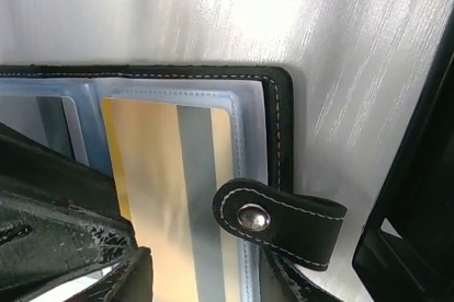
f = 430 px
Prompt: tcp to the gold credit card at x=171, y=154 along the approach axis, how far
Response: Approximately 1.0 in.

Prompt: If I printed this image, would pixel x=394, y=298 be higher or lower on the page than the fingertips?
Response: In the image, pixel x=394, y=298 appears lower than the fingertips.

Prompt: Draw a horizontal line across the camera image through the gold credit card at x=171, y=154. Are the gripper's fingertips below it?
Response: Yes.

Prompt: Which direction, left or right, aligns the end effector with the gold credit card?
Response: For the gold credit card, it's left.

